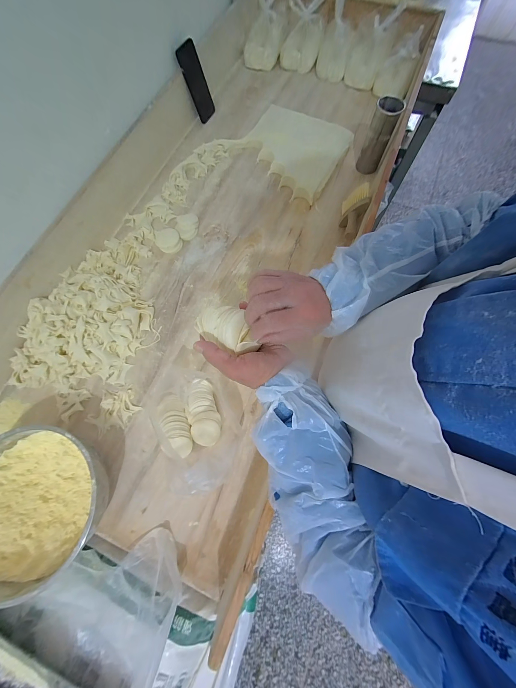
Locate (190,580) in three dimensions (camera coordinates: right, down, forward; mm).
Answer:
(-125, 434, 451)

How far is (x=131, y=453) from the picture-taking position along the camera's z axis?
1.665 feet

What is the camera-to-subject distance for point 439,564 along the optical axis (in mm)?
148

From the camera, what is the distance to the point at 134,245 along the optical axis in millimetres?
631

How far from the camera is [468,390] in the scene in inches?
6.20

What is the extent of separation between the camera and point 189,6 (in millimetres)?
843

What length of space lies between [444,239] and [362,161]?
1.828 ft

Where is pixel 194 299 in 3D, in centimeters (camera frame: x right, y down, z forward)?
(-15.8, -11.1, 61.2)

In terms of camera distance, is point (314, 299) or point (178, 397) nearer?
point (314, 299)

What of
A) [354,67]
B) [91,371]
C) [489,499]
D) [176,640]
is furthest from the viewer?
[354,67]

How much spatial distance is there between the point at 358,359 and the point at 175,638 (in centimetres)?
56.2

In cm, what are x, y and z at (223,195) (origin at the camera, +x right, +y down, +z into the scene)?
(-9.9, -42.7, 70.4)

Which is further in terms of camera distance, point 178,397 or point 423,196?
point 423,196

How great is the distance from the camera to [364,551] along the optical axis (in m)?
0.221

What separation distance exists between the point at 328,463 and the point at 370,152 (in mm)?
805

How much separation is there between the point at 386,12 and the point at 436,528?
1.287 metres

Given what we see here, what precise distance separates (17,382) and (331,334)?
0.679 meters

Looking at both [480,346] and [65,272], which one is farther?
[65,272]

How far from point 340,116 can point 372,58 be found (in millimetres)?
193

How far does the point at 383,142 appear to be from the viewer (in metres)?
0.649

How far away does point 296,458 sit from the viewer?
248 millimetres

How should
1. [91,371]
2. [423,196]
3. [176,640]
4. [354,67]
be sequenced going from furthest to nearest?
[423,196] > [354,67] > [91,371] > [176,640]

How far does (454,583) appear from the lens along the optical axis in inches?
5.48
